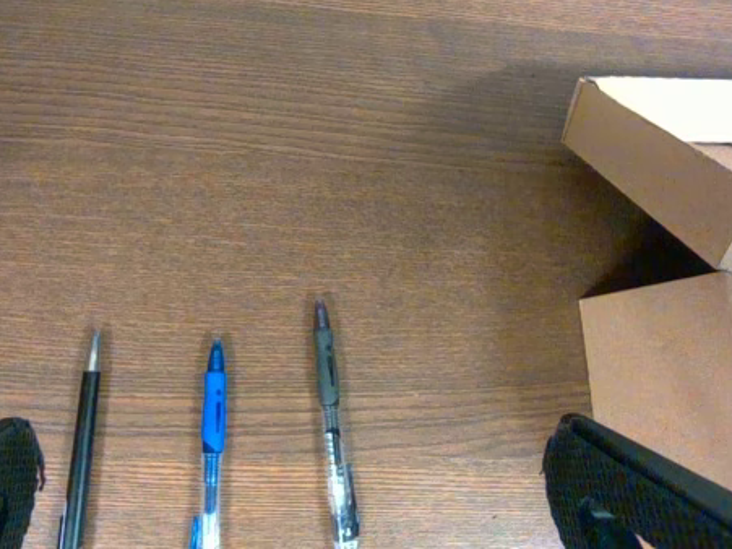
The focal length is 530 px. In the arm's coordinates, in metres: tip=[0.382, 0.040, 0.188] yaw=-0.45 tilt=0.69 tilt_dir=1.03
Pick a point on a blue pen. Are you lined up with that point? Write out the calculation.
Blue pen: pixel (213, 413)
Where the gripper would land if lowered straight down: (272, 402)
Gap right in the picture ≈ -0.030 m
Gap up in the picture ≈ -0.006 m
Picture right, in the arm's axes = (cos(yaw), sin(yaw)) = (cos(-0.45), sin(-0.45)) = (0.900, -0.435)
Picture up, in the arm's axes = (-sin(yaw), cos(yaw)) = (0.435, 0.900)
Move = gap right · picture right + gap up · picture up = -0.030 · (0.900, -0.435) + (-0.006) · (0.435, 0.900) = (-0.030, 0.008) m
Target = tip + move = (0.382, 0.040) + (-0.030, 0.008) = (0.352, 0.048) m
Distance to move = √((-0.030)² + 0.008²) = 0.031 m
Lined up (within 0.02 m)? 0.031 ≥ 0.02, so no
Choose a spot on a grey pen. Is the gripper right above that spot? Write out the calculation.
Grey pen: pixel (340, 470)
Where the gripper would land if lowered straight down: (272, 402)
Gap right in the picture ≈ 0.036 m
Gap up in the picture ≈ -0.035 m
Picture right, in the arm's axes = (cos(yaw), sin(yaw)) = (cos(-0.45), sin(-0.45)) = (0.900, -0.435)
Picture up, in the arm's axes = (-sin(yaw), cos(yaw)) = (0.435, 0.900)
Move = gap right · picture right + gap up · picture up = 0.036 · (0.900, -0.435) + (-0.035) · (0.435, 0.900) = (0.017, -0.047) m
Target = tip + move = (0.382, 0.040) + (0.017, -0.047) = (0.399, -0.007) m
Distance to move = √(0.017² + (-0.047)²) = 0.050 m
Lined up (within 0.02 m)? 0.050 ≥ 0.02, so no
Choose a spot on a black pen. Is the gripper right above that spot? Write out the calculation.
Black pen: pixel (73, 522)
Where the gripper would land if lowered straight down: (272, 402)
Gap right in the picture ≈ -0.098 m
Gap up in the picture ≈ -0.059 m
Picture right, in the arm's axes = (cos(yaw), sin(yaw)) = (cos(-0.45), sin(-0.45)) = (0.900, -0.435)
Picture up, in the arm's axes = (-sin(yaw), cos(yaw)) = (0.435, 0.900)
Move = gap right · picture right + gap up · picture up = -0.098 · (0.900, -0.435) + (-0.059) · (0.435, 0.900) = (-0.114, -0.010) m
Target = tip + move = (0.382, 0.040) + (-0.114, -0.010) = (0.268, 0.030) m
Distance to move = √((-0.114)² + (-0.010)²) = 0.114 m
Lined up (within 0.02 m)? 0.114 ≥ 0.02, so no
